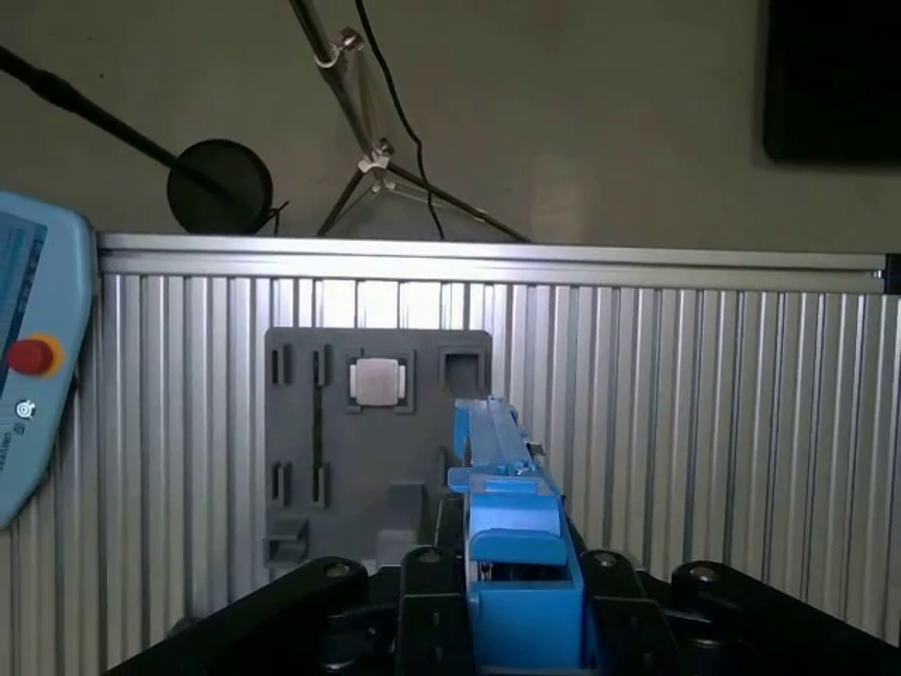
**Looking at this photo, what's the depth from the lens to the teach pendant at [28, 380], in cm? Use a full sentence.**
Along the camera's viewing axis, the teach pendant at [28, 380] is 46.8 cm out.

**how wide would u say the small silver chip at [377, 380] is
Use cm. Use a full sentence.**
The real-world width of the small silver chip at [377, 380] is close to 5.0 cm.

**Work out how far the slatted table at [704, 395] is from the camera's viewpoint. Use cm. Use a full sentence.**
The depth of the slatted table at [704, 395] is 53.0 cm.

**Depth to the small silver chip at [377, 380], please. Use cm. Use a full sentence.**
In camera coordinates, the small silver chip at [377, 380] has a depth of 49.7 cm.

